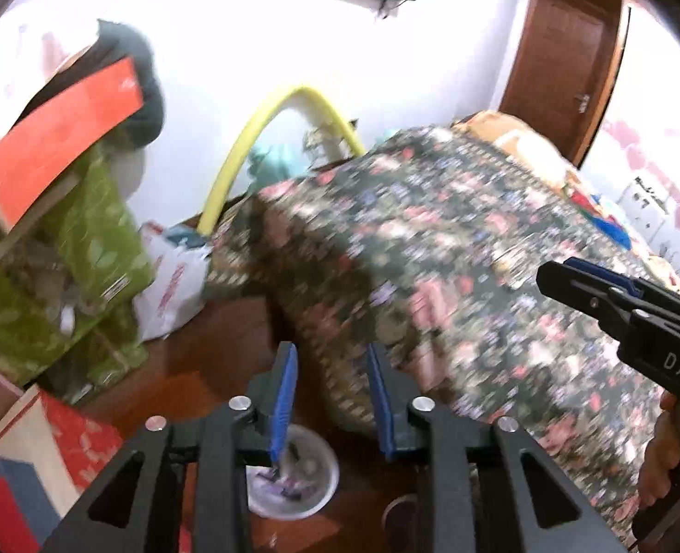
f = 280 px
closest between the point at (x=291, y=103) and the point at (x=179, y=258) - the point at (x=179, y=258)
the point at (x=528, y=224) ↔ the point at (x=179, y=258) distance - 84.2 centimetres
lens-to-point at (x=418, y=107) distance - 147.2 centimetres
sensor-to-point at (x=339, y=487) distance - 53.8 centimetres
